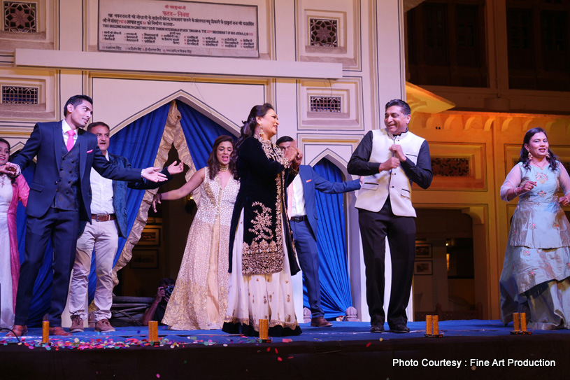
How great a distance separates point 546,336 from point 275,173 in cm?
185

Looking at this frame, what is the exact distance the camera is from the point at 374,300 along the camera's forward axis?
14.6ft

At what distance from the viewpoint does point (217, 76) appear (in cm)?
746

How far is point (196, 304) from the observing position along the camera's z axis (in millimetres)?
5801

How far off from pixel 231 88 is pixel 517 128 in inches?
253

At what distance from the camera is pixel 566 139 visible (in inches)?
472

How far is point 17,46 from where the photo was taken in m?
7.09

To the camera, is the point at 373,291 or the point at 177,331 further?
the point at 177,331

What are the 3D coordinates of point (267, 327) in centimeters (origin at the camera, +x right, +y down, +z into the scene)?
(-9, 74, 368)

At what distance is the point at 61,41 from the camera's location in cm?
715

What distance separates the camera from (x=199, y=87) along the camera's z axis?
294 inches

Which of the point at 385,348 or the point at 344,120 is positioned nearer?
the point at 385,348

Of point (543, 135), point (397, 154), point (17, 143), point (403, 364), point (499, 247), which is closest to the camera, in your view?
point (403, 364)

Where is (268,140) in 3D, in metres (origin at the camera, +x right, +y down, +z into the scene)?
(-0.10, -0.32, 4.36)

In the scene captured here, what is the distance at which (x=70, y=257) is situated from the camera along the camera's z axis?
4.68 meters

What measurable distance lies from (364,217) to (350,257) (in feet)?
10.7

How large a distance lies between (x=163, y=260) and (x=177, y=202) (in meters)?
1.01

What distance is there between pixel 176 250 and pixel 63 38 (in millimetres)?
4714

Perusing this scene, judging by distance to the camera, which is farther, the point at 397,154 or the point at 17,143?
the point at 17,143

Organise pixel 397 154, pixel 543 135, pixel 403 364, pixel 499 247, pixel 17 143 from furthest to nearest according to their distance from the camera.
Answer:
pixel 499 247, pixel 17 143, pixel 543 135, pixel 397 154, pixel 403 364

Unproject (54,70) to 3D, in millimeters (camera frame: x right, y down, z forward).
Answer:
(-2420, -1254, 7129)

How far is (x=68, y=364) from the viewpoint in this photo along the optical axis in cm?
332

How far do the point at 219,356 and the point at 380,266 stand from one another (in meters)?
1.47
